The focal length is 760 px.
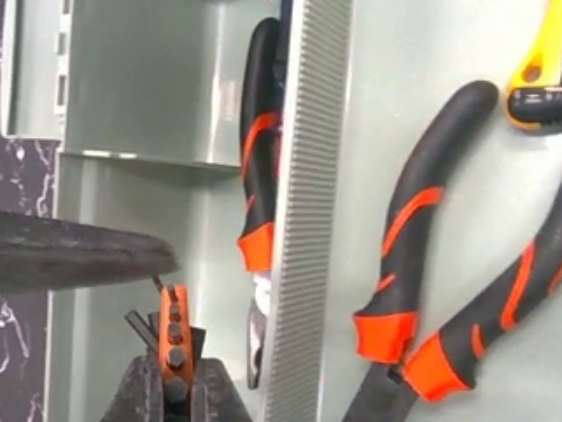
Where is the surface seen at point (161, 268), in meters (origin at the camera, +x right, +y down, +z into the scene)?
(-0.027, 0.013, 0.171)

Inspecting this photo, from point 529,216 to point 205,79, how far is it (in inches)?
9.32

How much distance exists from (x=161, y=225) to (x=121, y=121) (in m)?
0.063

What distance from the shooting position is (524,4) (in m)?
0.248

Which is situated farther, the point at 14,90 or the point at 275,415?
the point at 14,90

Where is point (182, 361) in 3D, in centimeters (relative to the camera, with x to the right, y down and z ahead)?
(-1.8, 2.7, 13.4)

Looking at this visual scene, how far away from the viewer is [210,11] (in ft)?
1.422

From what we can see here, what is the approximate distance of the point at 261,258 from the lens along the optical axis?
405 mm

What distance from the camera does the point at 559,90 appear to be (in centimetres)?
23.1

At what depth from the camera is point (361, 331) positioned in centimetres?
25.5

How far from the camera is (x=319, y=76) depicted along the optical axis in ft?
0.847

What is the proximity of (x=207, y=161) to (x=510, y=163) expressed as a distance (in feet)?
0.720

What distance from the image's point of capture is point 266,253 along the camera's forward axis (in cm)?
40.3

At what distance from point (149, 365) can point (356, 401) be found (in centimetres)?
14.2

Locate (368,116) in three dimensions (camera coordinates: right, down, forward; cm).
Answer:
(2.9, -3.2, 27.3)

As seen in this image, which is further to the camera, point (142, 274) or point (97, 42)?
point (97, 42)

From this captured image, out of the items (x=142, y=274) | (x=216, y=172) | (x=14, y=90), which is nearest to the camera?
(x=142, y=274)

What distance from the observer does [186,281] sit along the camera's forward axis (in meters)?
0.431

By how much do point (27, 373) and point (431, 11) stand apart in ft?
1.217

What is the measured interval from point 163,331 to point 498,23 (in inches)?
6.35

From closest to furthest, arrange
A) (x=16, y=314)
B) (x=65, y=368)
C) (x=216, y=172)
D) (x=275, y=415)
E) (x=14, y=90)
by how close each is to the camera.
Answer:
(x=275, y=415)
(x=65, y=368)
(x=14, y=90)
(x=216, y=172)
(x=16, y=314)

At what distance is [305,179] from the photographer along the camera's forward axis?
25.4cm

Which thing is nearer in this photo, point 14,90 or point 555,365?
point 555,365
